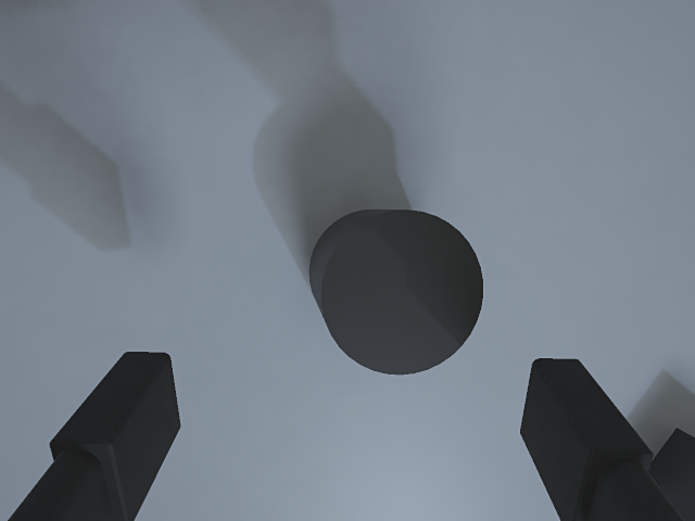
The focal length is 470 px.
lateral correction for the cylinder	right
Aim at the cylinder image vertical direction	up
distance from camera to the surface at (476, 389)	17.2 cm
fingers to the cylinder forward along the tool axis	2.1 cm
